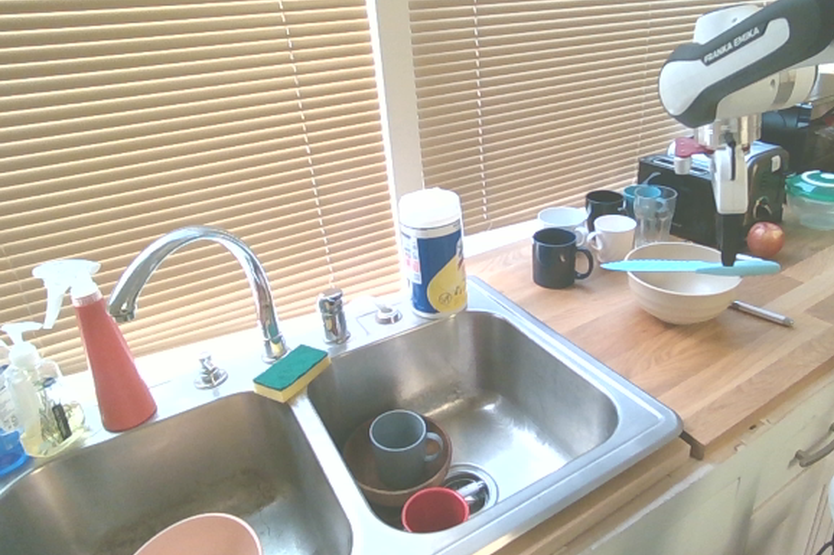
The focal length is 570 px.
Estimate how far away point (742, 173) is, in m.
0.735
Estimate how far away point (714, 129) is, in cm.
77.7
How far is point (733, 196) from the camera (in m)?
0.745
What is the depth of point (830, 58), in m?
0.513
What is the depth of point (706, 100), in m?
0.639
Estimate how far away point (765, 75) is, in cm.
56.9
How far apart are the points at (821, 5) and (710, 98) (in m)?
0.156
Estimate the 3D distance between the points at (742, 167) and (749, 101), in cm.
10.1
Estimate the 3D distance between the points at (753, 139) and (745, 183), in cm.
8.1
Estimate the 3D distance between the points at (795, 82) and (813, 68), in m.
0.024
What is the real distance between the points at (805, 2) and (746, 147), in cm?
32.3
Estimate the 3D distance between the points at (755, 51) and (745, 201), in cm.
24.7
